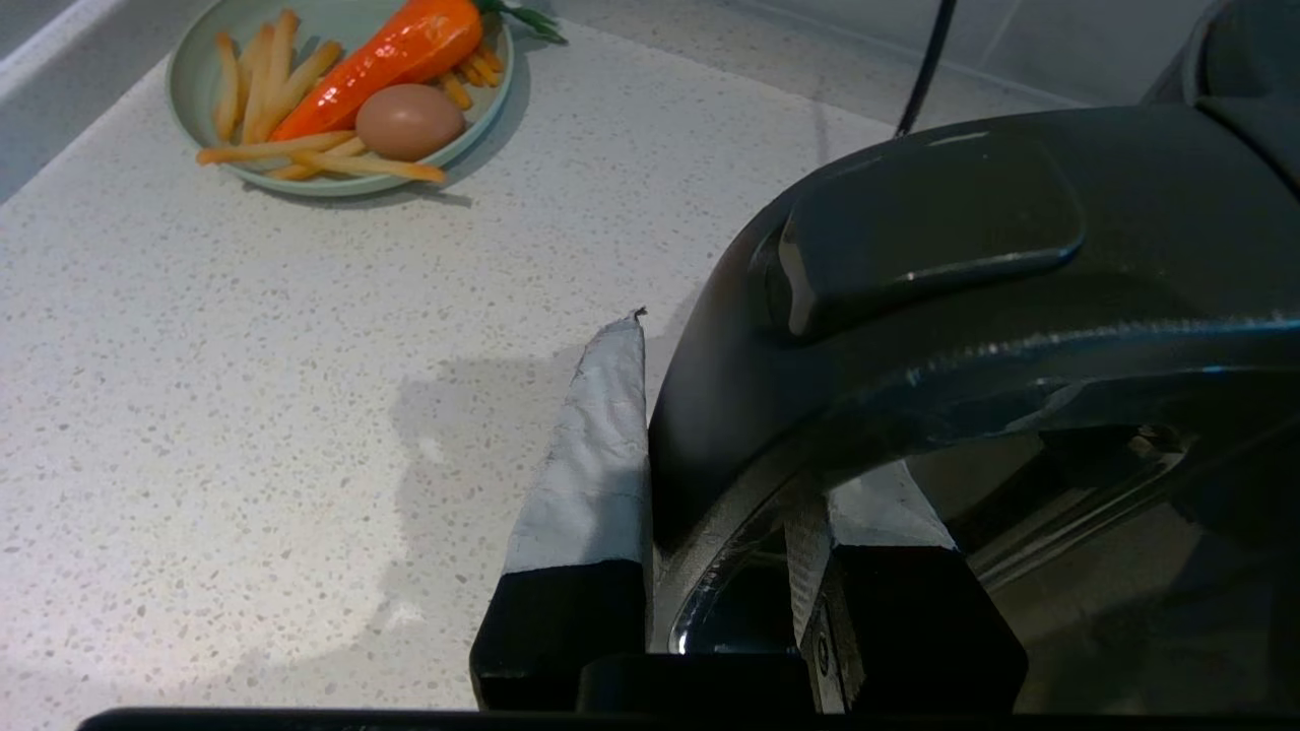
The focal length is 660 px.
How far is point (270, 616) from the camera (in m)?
0.285
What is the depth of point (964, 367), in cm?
7.6
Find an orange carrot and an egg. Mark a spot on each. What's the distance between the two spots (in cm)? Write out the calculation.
Orange carrot: pixel (427, 39), depth ≈ 39.0 cm
Egg: pixel (408, 118), depth ≈ 36.8 cm
Offset across the image ≈ 5.7 cm
Depth offset = 39.0 − 36.8 = 2.2 cm
Distance = √(offset across the image² + depth offset²) = √(5.7² + 2.2²) = 6.1 cm
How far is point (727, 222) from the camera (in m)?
0.402
